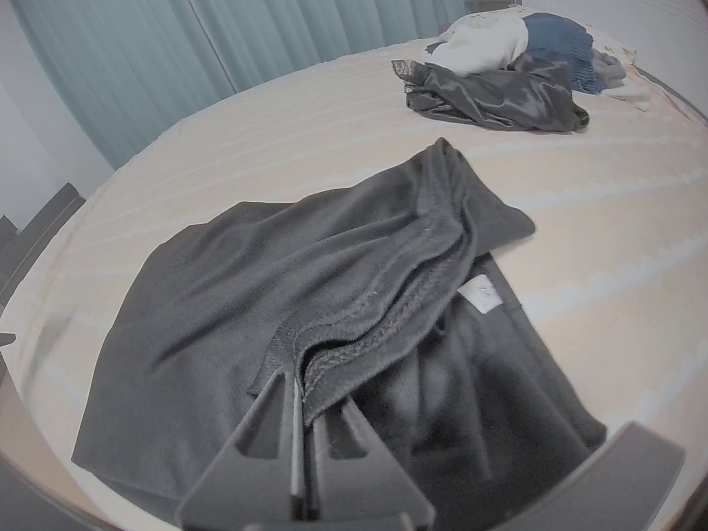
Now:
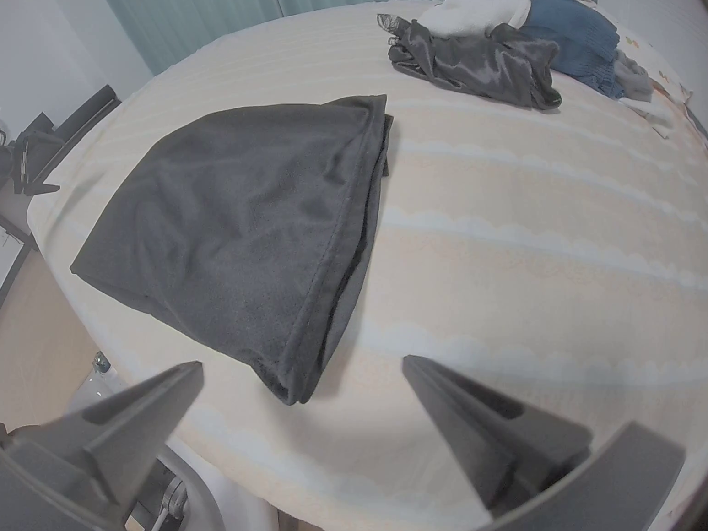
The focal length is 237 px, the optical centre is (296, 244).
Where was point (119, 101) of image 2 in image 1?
[83, 200]
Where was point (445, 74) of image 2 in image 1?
[493, 115]
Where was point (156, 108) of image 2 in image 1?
[133, 203]
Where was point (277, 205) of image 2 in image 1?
[470, 333]
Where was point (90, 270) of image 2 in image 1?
[122, 480]
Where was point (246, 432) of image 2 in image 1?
out of view
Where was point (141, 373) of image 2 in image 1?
out of view
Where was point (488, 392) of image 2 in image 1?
on the gripper
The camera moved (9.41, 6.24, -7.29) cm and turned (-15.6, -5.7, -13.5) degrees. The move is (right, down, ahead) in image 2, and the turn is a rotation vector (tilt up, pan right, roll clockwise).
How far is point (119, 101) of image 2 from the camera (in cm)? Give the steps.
In image 1: (83, 200)
Lens distortion: too large to triangulate
Depth ≈ 173.8 cm
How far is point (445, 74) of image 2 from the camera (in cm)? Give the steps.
In image 1: (493, 115)
Lens distortion: too large to triangulate
Depth ≈ 20.5 cm
